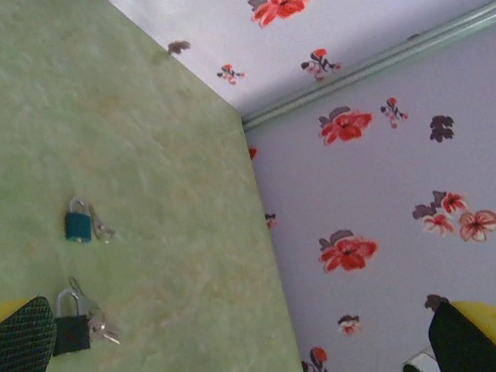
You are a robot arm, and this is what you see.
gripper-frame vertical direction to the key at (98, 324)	down
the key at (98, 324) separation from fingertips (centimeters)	30.7
